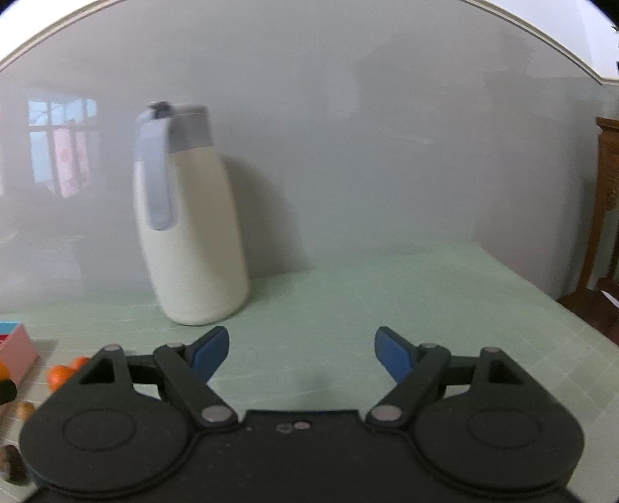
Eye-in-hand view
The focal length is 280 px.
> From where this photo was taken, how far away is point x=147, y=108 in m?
around 0.34 meters
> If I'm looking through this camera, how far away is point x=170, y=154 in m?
around 0.26 meters
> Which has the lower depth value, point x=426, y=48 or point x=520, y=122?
point x=426, y=48
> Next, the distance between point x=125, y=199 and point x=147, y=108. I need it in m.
around 0.15 meters
